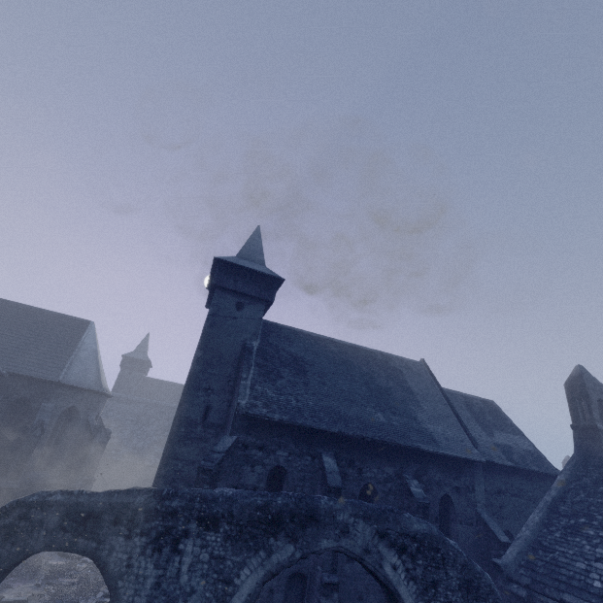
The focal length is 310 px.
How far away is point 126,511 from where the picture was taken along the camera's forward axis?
8078mm

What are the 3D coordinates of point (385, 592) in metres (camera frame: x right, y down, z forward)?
(2.50, 8.77, 9.36)

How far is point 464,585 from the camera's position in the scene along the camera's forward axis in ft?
31.0

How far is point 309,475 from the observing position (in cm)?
1349

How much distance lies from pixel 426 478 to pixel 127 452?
1118 inches

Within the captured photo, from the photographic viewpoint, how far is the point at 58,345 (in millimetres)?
20440

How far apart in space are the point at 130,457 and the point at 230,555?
27489mm

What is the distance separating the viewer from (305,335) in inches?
800

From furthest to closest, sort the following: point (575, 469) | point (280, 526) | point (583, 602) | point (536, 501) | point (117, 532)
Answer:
1. point (536, 501)
2. point (575, 469)
3. point (583, 602)
4. point (280, 526)
5. point (117, 532)

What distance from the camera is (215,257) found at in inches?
712

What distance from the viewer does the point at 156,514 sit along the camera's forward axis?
27.0ft

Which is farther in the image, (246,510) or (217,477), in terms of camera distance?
(217,477)

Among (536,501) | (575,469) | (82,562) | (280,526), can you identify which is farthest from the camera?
(536,501)

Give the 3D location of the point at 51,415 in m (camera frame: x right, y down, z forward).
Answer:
(-14.52, 6.68, 18.08)

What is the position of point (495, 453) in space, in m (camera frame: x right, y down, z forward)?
(11.01, 8.70, 17.66)

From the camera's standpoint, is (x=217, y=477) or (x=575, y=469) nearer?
(x=217, y=477)

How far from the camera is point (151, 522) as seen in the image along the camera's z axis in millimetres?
8135

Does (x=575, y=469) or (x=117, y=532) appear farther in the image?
(x=575, y=469)

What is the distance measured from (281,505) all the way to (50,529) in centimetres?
573

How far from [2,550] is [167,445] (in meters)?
7.06

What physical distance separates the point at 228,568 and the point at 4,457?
54.3ft

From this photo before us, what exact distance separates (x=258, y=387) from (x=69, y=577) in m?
10.0

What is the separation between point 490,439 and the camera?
1882 cm
